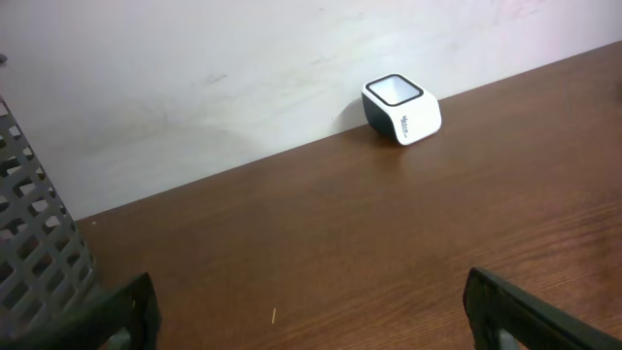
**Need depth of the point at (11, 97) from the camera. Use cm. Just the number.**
52.8

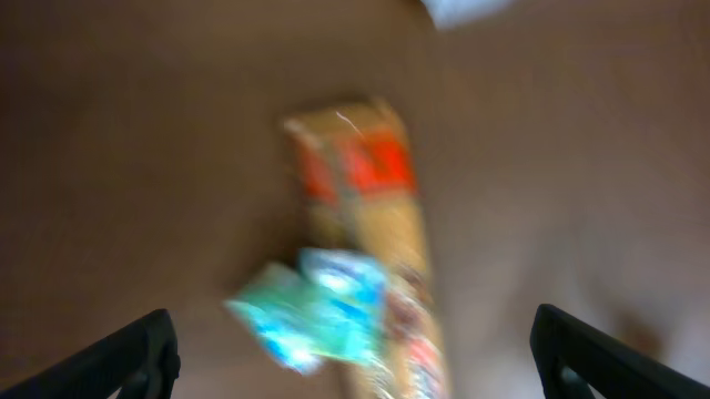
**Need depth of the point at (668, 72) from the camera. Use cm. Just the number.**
37.2

